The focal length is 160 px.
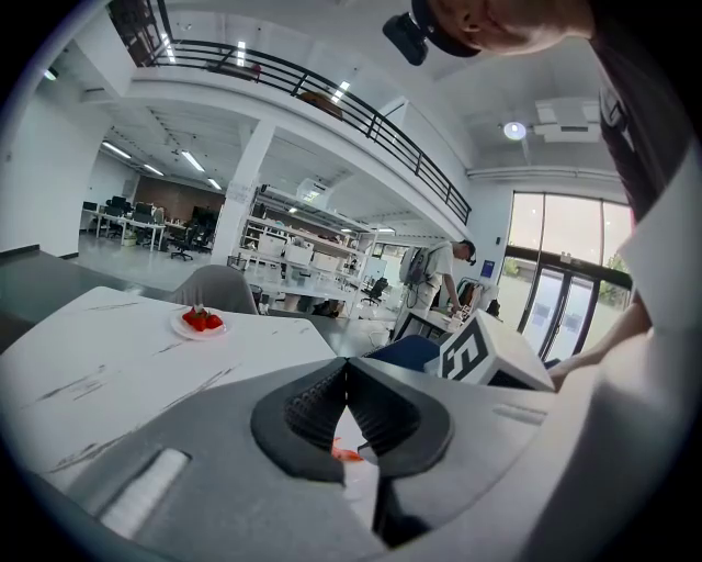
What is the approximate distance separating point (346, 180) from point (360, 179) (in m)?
0.35

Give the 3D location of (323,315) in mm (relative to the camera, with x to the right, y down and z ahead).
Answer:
(-421, 628, 2758)

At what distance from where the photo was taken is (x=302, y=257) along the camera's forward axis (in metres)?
2.19

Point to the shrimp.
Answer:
[347, 452]

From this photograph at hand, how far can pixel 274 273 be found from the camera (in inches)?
93.66

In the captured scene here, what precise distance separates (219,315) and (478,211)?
590.4cm

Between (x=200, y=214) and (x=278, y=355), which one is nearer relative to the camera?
(x=278, y=355)

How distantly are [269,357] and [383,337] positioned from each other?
8.695 feet

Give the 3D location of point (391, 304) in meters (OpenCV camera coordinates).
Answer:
(1.502, 0.903, 5.616)

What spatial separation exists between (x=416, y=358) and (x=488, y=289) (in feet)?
14.12

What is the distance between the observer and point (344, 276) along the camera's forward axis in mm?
2627

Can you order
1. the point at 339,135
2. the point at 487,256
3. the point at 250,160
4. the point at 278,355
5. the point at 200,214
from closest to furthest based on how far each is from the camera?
1. the point at 278,355
2. the point at 250,160
3. the point at 339,135
4. the point at 487,256
5. the point at 200,214

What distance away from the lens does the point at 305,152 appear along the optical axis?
244.4cm

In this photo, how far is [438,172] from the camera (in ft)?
10.55

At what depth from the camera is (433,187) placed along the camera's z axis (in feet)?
11.01

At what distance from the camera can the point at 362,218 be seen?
5397 millimetres

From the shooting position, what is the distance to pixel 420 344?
0.55 m

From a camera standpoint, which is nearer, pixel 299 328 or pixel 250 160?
pixel 299 328
